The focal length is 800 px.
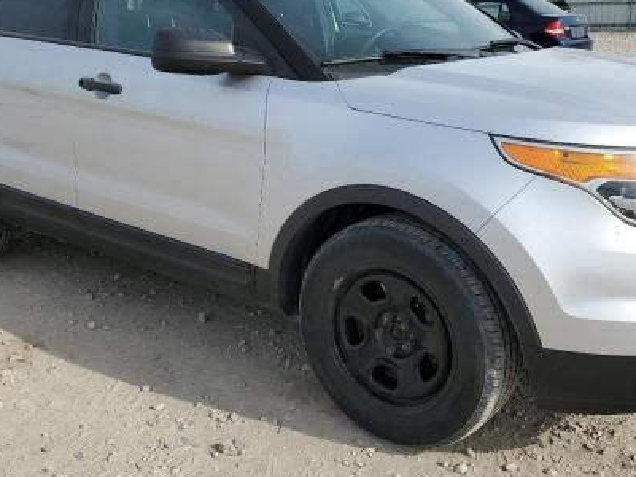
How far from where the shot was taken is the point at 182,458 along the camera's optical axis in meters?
2.91

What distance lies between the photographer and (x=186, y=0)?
3331 mm

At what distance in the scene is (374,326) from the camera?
290 centimetres

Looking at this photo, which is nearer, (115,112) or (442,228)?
(442,228)

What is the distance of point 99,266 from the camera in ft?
15.6

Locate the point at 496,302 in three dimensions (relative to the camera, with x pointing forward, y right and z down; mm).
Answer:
(2594, 574, 206)

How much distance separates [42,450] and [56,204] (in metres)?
1.38

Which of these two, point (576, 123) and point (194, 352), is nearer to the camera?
point (576, 123)

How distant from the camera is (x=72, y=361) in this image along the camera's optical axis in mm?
3640

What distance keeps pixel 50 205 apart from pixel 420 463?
2.23 meters

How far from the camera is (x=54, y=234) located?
4.03 meters

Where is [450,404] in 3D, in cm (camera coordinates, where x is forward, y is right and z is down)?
(272, 44, 55)

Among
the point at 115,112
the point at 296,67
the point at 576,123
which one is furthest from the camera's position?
the point at 115,112

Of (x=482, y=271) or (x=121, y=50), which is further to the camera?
(x=121, y=50)

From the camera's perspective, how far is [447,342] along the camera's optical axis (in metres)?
2.71

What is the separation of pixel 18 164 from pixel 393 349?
89.4 inches

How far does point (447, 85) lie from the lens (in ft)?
9.01

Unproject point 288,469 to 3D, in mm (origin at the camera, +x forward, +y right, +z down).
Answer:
(2844, -102, 802)

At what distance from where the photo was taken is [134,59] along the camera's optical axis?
134 inches

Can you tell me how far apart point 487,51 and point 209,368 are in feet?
6.00

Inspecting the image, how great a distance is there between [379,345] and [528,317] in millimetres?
614

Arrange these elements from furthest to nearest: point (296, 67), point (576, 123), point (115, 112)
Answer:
1. point (115, 112)
2. point (296, 67)
3. point (576, 123)

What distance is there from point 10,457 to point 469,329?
1.69 metres
